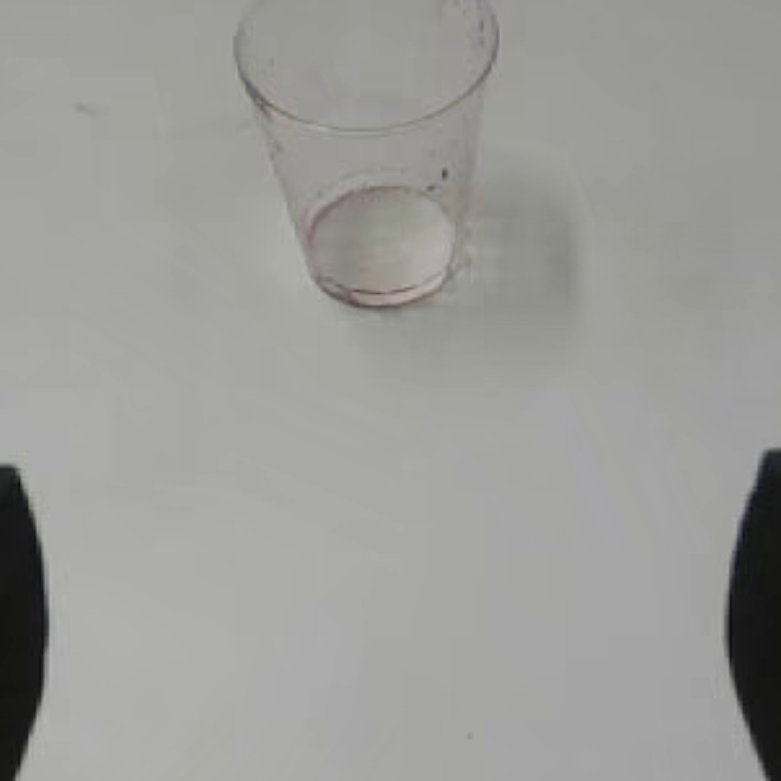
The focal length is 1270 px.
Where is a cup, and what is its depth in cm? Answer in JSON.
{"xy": [363, 55], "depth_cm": 40.2}
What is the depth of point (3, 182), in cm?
44.1
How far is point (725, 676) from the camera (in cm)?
33.1
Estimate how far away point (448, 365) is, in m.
0.390
